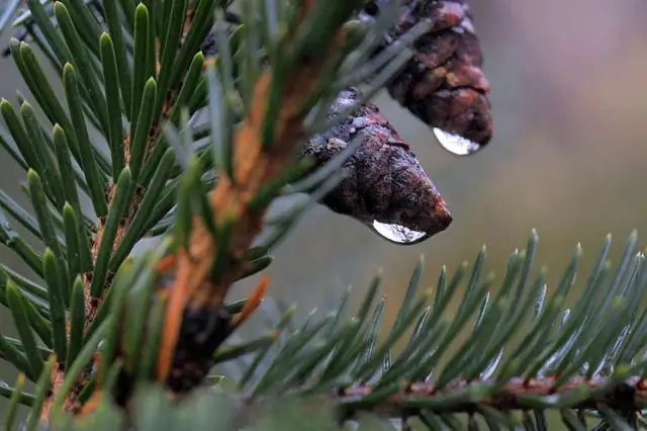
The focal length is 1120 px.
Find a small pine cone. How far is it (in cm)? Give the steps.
Pixel: (379, 176)
Opposite edges: (329, 111), (430, 235)
Apparent size = √((430 - 329)² + (235 - 111)²) = 160 px
Actual size ≈ 2.0 cm
Depth = focal length × actual size / apparent size = 1120 × 2.0 / 160 = 14.0 cm
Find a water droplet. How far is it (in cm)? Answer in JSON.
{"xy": [398, 233], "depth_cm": 15.6}
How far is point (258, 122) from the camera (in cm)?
10.0
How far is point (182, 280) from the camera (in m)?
0.099
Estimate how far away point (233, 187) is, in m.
0.100
